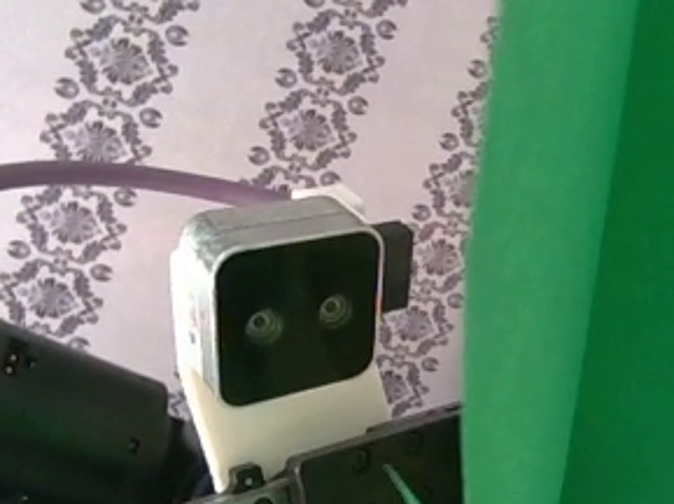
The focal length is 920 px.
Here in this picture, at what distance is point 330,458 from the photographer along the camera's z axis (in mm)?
209

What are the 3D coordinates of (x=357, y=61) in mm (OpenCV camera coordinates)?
(17, -138, 689)

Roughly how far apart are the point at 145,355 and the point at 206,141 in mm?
169

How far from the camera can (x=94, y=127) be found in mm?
676

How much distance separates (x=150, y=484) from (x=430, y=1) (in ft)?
1.64

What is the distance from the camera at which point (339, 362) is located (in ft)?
0.70

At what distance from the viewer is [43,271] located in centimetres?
69.8

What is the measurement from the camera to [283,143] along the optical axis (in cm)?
69.6

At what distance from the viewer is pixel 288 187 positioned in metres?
0.70

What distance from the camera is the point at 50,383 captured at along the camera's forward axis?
0.858ft

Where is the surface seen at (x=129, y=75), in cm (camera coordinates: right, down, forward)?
(-13.9, -11.9, 67.1)

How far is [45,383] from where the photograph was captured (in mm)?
261

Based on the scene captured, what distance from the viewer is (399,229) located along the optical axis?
0.21 m

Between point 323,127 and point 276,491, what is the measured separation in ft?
1.66

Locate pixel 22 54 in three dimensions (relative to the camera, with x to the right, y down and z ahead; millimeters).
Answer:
(-204, -128, 659)
